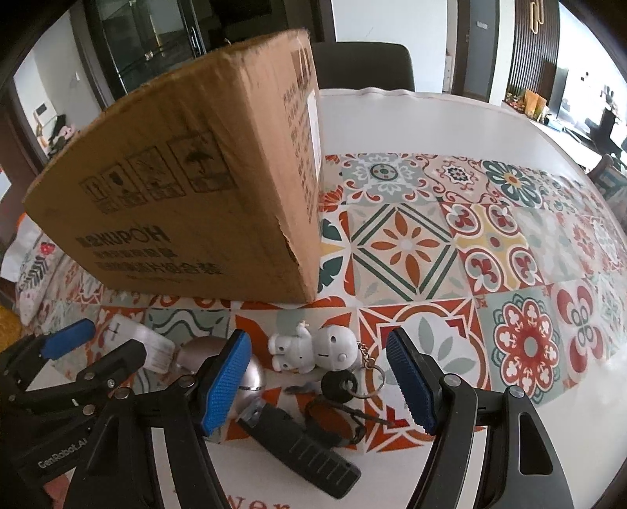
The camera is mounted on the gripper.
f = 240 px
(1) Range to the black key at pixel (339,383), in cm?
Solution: Close to 13.0cm.
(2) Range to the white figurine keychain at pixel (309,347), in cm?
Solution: Close to 13.2cm.
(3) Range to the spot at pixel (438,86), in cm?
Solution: Close to 96.7cm.
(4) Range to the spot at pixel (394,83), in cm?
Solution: Close to 49.7cm.
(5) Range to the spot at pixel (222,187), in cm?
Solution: Close to 7.4cm.
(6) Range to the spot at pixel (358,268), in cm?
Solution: Close to 18.1cm.
